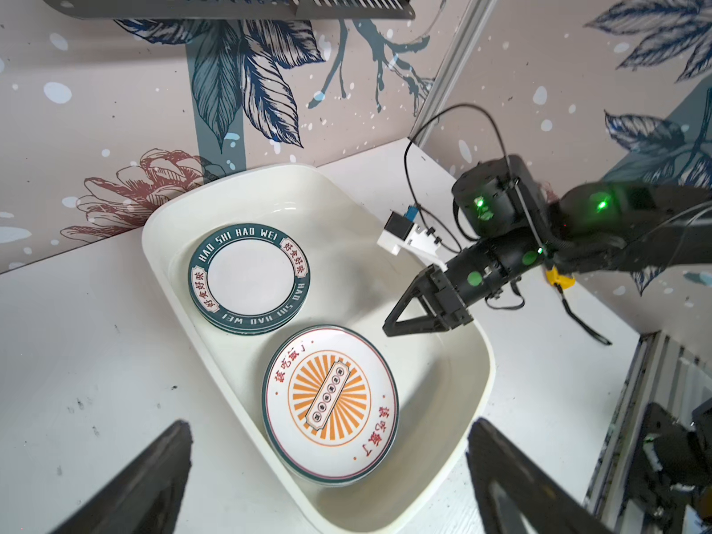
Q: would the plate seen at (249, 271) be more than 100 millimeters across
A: Yes
